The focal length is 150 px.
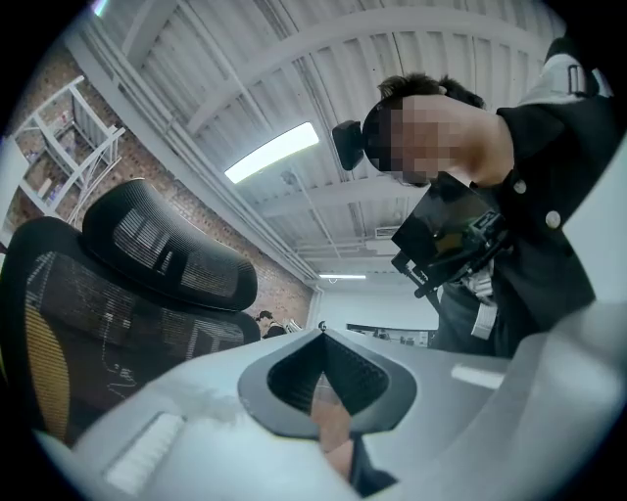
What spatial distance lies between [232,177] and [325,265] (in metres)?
3.07

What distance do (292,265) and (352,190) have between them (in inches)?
100.43

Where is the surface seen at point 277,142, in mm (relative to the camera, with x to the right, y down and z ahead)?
(-326, -936, 1066)

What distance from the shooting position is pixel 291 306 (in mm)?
3908

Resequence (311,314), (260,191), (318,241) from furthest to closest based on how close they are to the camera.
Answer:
(311,314), (318,241), (260,191)

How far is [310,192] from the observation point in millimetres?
2082

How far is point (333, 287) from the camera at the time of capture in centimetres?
432.2

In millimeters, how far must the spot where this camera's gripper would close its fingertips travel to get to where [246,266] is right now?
296

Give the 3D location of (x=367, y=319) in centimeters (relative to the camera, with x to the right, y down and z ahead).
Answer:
(134.9, 176.2, 354.3)

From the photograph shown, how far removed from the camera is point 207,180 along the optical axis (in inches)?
67.94

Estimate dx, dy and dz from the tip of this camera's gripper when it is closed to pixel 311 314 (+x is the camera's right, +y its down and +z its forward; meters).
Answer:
(-0.161, 1.849, 4.172)

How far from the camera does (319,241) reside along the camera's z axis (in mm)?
3174

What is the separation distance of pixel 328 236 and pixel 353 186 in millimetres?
925

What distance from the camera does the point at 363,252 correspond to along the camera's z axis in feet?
9.85

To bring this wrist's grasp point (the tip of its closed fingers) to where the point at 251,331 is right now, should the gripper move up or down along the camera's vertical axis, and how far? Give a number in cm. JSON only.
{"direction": "down", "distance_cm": 15.5}

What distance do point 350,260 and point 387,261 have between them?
0.88 m

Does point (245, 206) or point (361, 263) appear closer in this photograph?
point (245, 206)

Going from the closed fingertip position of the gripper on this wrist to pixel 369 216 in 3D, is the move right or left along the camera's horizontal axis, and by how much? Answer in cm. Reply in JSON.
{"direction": "right", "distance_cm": 88.1}

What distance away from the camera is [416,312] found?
3.09 m

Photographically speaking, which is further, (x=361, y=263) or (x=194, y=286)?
(x=361, y=263)

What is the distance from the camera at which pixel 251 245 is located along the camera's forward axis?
2791 millimetres

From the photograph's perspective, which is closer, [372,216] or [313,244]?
[372,216]

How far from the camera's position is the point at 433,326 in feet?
9.13

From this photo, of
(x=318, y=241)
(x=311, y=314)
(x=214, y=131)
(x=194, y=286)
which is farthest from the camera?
(x=311, y=314)

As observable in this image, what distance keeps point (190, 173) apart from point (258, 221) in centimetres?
134.1

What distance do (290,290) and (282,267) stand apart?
2.338 feet

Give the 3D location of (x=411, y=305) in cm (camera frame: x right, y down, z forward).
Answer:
(240.7, 135.2, 321.7)
